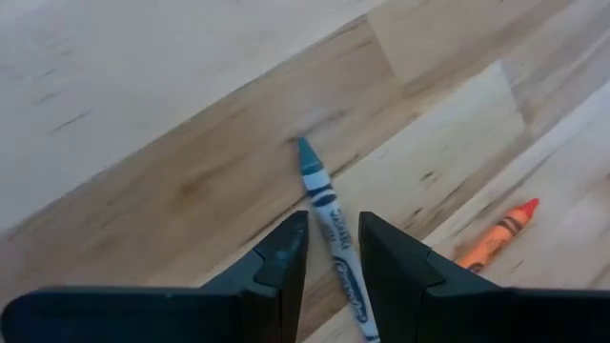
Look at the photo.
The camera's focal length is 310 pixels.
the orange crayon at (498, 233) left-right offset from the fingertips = 0.073 meters to the right
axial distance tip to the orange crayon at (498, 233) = 0.020 meters
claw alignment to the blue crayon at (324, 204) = 0.004 meters to the left / 0.009 meters up
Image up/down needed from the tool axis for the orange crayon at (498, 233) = down
